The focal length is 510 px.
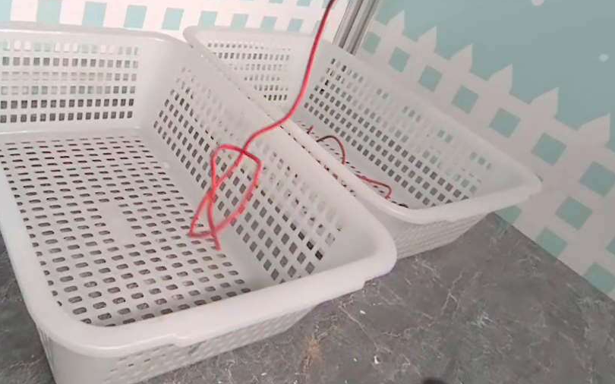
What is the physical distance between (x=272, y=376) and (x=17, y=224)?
0.222m

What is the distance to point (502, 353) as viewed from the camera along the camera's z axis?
54.5 centimetres

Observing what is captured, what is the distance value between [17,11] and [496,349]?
1.883 ft

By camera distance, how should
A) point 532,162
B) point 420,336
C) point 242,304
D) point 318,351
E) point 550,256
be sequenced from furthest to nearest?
point 532,162 → point 550,256 → point 420,336 → point 318,351 → point 242,304

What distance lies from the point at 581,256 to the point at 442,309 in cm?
30.5

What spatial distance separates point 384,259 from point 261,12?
0.502 metres

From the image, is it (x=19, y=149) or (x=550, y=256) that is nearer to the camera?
(x=19, y=149)

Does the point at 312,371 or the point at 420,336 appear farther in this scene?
the point at 420,336

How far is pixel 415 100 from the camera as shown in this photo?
690mm

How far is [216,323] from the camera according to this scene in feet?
0.871

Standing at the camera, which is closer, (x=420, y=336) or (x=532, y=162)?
(x=420, y=336)

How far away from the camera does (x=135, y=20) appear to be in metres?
0.617

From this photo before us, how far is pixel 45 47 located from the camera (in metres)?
0.445

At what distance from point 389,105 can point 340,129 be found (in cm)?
7.1

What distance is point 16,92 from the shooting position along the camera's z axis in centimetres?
44.0

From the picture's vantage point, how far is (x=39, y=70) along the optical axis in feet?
1.477

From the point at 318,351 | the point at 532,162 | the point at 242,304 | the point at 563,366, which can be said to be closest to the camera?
the point at 242,304

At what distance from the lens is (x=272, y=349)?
0.418 metres

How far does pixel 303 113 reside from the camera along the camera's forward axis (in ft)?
2.524

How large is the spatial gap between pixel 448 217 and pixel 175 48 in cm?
30.5

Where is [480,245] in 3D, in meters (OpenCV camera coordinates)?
(0.185, 0.052, 0.692)

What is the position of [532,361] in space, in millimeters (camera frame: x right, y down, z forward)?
(185, 135, 557)

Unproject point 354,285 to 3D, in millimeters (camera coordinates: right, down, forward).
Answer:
(24, 52, 345)
